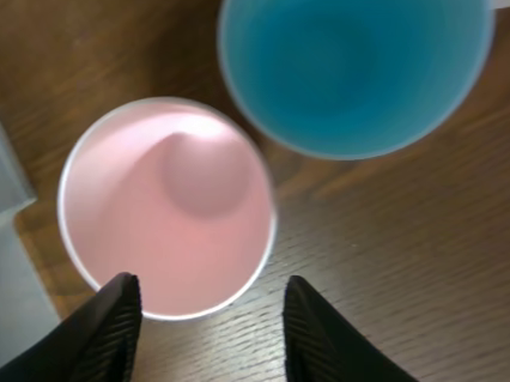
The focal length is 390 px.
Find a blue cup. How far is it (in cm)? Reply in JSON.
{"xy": [356, 28], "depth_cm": 18.5}
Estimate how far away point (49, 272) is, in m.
0.238
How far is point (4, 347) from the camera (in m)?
0.248
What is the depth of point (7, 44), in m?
0.223
